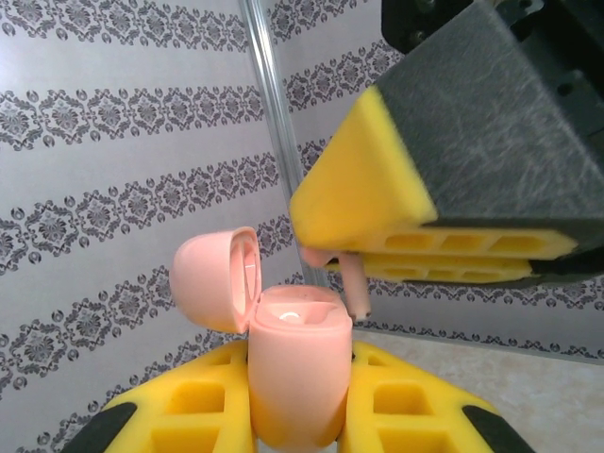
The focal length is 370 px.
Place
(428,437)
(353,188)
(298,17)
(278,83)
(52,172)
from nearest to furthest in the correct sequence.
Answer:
(428,437), (353,188), (52,172), (298,17), (278,83)

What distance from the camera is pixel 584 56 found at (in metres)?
0.08

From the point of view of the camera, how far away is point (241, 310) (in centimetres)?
8.1

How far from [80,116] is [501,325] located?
73.2 cm

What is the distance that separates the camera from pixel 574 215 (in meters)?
0.07

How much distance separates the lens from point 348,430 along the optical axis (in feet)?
0.20

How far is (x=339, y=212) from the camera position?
0.287 feet

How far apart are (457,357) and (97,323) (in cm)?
52.9

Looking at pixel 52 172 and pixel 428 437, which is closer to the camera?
pixel 428 437

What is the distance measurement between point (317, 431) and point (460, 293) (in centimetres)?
67.3

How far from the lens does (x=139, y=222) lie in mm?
554

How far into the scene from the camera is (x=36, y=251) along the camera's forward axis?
0.45 metres

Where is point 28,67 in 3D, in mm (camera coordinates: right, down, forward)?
(-331, -201, 455)

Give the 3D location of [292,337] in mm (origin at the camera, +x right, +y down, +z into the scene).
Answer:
(-1, 19, 65)

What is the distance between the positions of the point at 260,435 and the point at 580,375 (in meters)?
0.58

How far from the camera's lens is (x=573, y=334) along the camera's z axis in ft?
1.87
